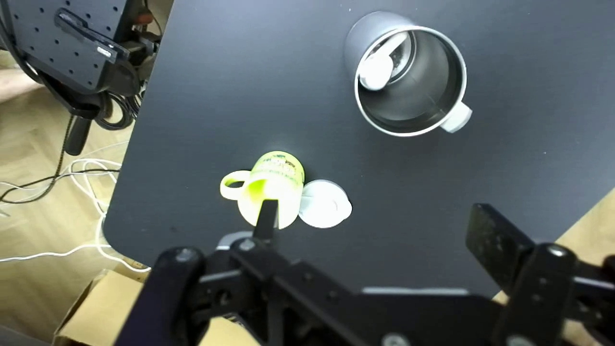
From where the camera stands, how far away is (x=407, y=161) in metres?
0.550

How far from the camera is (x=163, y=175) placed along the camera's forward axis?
0.598 metres

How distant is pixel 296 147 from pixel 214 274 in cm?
45.1

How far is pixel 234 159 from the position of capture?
57.2cm

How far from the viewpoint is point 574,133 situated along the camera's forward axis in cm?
51.2

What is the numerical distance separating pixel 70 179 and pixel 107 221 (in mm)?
1106

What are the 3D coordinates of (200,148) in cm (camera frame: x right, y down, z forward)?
(-17.5, -4.2, 57.0)

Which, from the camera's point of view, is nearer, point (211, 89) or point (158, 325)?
point (158, 325)

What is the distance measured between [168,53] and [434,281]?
0.589 metres

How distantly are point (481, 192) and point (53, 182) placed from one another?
5.594 ft

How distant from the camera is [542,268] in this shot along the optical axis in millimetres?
101

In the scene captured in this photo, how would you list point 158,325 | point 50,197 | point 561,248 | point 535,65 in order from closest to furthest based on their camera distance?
point 158,325, point 561,248, point 535,65, point 50,197

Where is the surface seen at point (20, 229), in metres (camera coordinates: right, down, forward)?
(-1.374, 0.260, 1.683)

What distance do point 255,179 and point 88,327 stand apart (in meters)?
1.169

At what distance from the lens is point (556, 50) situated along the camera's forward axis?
1.528 ft

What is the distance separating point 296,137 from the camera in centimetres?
54.7

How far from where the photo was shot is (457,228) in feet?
1.959

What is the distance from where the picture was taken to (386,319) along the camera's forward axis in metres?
0.077

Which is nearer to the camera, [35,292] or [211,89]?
[211,89]

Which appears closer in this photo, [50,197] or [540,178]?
[540,178]

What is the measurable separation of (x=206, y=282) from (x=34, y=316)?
8.133ft

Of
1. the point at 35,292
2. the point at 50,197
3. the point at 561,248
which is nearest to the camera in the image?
the point at 561,248

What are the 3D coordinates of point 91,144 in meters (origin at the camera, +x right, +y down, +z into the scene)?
(-0.897, -0.125, 1.451)
